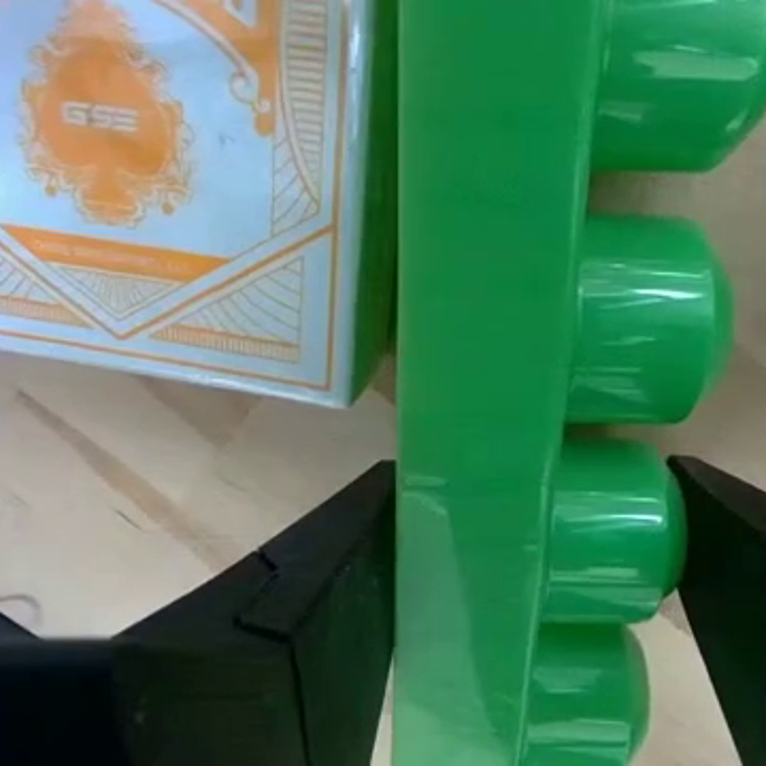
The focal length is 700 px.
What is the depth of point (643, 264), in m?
0.076
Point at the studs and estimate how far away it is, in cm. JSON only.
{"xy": [647, 533], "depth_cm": 8.5}
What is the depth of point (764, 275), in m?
0.098
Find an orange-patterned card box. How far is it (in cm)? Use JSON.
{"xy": [126, 171], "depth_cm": 7.8}
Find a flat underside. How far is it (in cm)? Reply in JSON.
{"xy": [413, 533], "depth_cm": 7.8}
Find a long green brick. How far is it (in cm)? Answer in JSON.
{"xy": [498, 277], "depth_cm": 6.8}
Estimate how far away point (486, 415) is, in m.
0.073
